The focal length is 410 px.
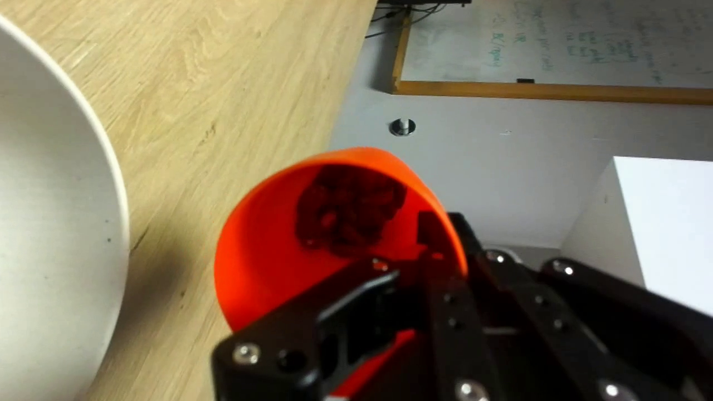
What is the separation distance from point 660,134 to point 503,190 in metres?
0.457

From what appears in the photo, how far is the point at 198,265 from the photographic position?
35.0 cm

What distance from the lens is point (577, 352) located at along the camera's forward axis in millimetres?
79

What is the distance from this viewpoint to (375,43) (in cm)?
145.1

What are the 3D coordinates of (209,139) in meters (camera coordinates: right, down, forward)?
(-0.129, -0.054, 0.352)

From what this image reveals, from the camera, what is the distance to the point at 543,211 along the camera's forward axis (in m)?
1.006

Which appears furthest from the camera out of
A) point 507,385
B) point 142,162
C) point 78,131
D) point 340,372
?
point 142,162

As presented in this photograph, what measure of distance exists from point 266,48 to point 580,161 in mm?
925

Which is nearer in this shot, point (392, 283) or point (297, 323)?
point (297, 323)

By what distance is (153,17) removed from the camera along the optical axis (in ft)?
0.908

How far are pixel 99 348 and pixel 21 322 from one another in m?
0.032

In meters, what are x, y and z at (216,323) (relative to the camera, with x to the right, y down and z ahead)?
(-0.135, 0.115, 0.386)

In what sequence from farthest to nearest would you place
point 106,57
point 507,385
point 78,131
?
point 106,57
point 78,131
point 507,385

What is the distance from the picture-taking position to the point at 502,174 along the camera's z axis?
108.1 cm

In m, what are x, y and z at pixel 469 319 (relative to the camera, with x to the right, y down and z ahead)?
(0.025, 0.026, 0.092)

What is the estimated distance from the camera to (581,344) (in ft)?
0.271

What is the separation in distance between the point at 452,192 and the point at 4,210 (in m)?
0.991

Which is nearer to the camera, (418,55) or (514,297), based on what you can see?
(514,297)

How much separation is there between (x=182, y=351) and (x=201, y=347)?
0.096 feet

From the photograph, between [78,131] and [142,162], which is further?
[142,162]

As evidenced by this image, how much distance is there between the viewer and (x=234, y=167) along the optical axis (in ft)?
1.302

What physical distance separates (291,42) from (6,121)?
0.427 metres

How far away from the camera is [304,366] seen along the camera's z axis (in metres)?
0.087
